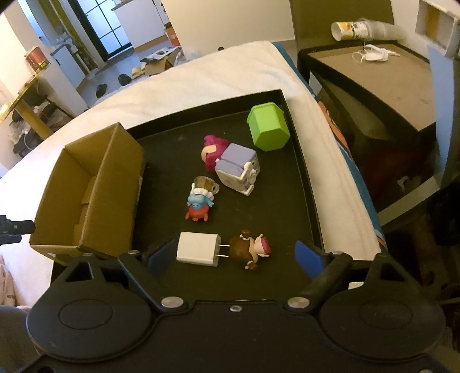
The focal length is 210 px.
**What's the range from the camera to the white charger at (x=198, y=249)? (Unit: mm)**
Roughly 229 mm.

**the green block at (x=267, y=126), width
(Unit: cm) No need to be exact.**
Roughly 5 cm.

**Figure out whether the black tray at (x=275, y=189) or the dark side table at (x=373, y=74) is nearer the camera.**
The black tray.

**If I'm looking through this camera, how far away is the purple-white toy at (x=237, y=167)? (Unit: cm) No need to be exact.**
Roughly 25 cm.

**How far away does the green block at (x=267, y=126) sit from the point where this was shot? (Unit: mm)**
Roughly 268 mm.

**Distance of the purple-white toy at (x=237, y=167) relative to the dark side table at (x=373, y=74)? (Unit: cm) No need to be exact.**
Roughly 41 cm.

